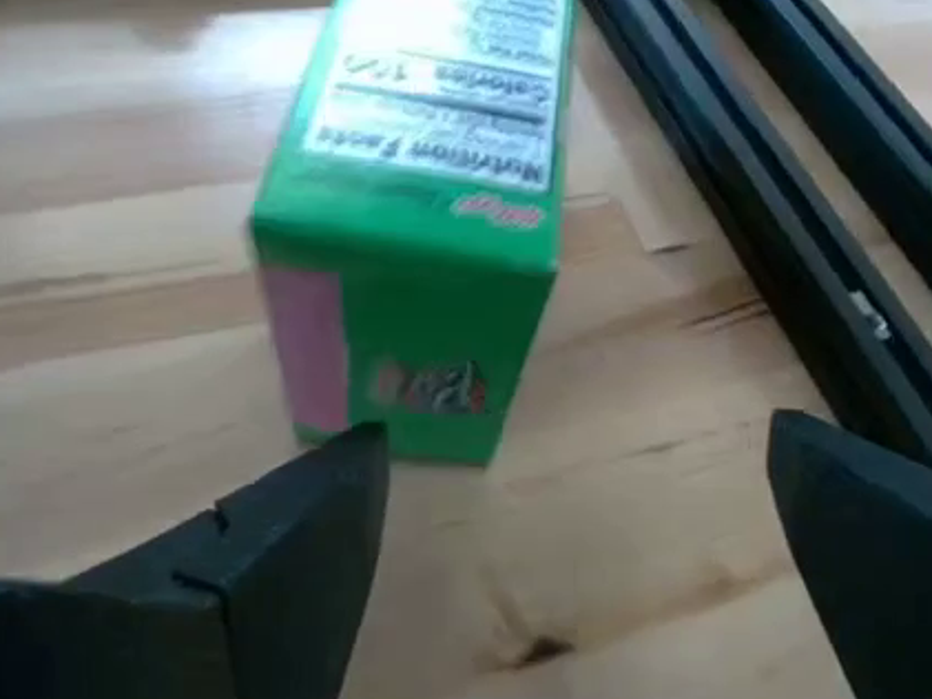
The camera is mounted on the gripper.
fingertip-to-green cereal box at (406, 213) displacement (mm; positive means right and up and forward) = (-26, 34, 3)
